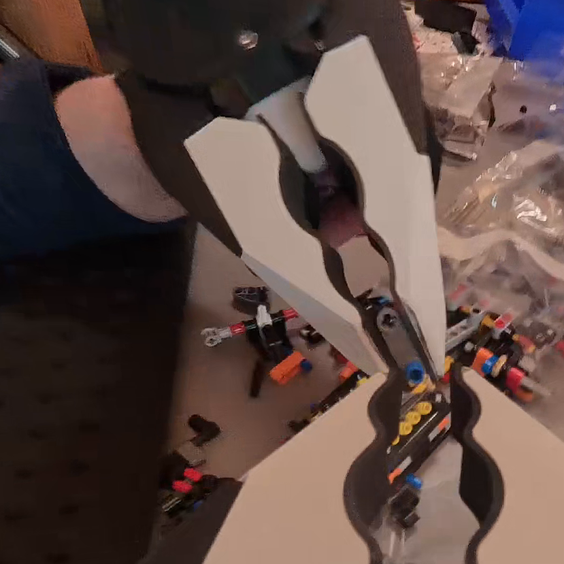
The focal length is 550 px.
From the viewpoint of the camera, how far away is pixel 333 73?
188mm

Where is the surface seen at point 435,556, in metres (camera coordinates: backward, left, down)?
(-0.227, -0.069, 0.127)

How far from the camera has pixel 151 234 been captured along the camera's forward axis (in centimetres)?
39.4

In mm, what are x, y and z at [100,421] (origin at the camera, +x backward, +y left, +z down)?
(-285, 83, 70)

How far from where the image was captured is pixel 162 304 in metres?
0.352

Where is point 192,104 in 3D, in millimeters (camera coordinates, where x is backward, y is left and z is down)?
(-202, 23, -50)

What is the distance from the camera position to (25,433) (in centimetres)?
28.6

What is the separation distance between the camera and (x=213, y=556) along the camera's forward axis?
77 millimetres

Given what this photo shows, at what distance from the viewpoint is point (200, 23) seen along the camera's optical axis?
0.203 metres

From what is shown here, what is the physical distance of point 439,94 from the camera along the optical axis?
0.525 meters

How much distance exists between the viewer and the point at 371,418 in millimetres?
106

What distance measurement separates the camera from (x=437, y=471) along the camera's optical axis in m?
0.263
